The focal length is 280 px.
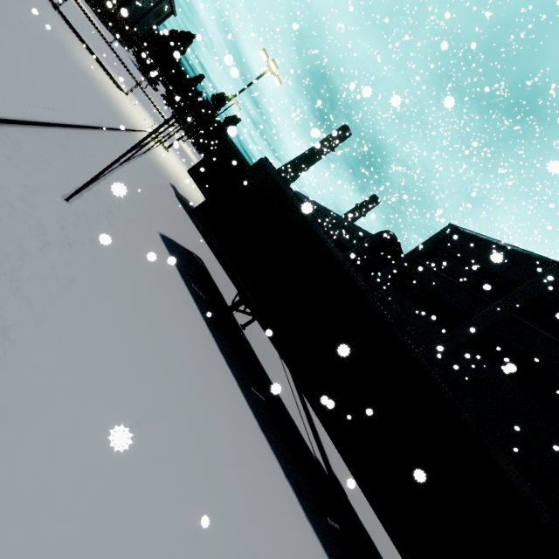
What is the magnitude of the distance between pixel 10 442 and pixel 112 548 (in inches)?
53.3

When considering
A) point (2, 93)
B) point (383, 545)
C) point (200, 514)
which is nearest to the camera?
point (200, 514)

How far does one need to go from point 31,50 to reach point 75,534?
40.3 ft

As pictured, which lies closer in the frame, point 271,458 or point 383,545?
point 271,458

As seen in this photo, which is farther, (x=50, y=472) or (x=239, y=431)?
(x=239, y=431)

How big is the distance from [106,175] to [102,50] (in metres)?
29.1

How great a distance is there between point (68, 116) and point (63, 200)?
4065 millimetres

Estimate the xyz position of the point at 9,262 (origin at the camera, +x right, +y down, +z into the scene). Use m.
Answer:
(-3.28, -0.21, 3.39)

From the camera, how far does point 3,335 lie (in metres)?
2.89

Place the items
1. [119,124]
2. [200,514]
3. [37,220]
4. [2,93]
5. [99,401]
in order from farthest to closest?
[119,124] → [2,93] → [37,220] → [200,514] → [99,401]

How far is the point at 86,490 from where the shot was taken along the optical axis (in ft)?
8.96

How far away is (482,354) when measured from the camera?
14.8 m

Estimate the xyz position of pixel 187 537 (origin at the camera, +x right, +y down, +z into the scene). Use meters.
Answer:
(-1.10, 3.08, 3.34)

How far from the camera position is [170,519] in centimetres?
330

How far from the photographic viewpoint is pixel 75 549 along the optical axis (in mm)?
2385

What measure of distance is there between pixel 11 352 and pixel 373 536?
10218 millimetres

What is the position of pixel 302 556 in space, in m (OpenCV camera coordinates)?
(0.42, 5.05, 5.09)

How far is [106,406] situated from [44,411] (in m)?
0.73

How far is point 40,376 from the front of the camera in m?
3.01

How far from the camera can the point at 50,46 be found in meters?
11.0

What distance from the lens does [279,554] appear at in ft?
15.1

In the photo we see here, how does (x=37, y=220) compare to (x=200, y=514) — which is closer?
(x=200, y=514)

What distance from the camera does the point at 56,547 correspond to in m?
2.28
